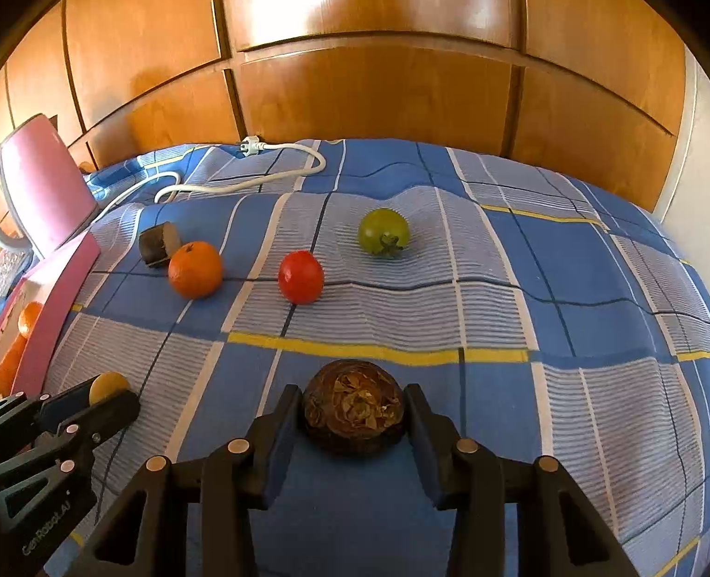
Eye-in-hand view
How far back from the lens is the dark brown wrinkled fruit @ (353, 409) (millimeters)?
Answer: 95 millimeters
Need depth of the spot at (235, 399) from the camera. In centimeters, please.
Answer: 11.9 centimeters
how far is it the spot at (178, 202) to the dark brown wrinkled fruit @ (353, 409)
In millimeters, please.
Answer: 257 millimeters
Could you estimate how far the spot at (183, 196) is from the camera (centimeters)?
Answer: 24.6 centimeters
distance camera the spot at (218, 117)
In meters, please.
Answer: 0.336 meters
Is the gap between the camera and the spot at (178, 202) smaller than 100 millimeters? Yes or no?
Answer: No
